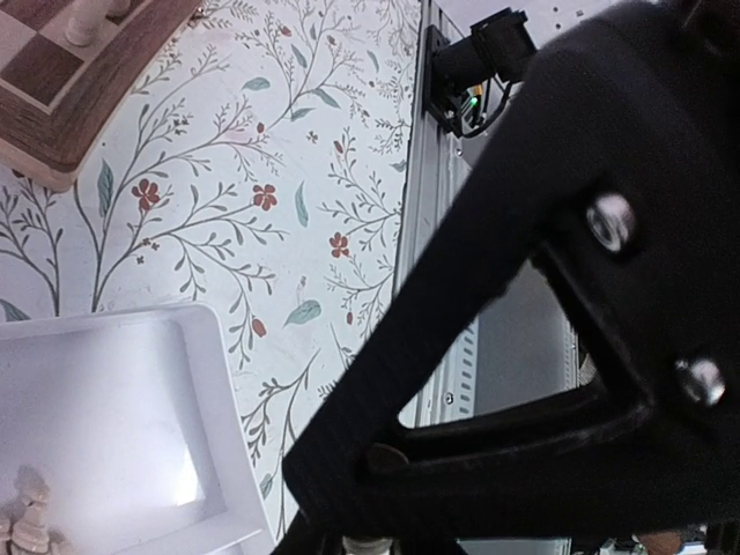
The white tray at (119, 407) vs. the board at (63, 89) — which is nearer the gripper? the white tray
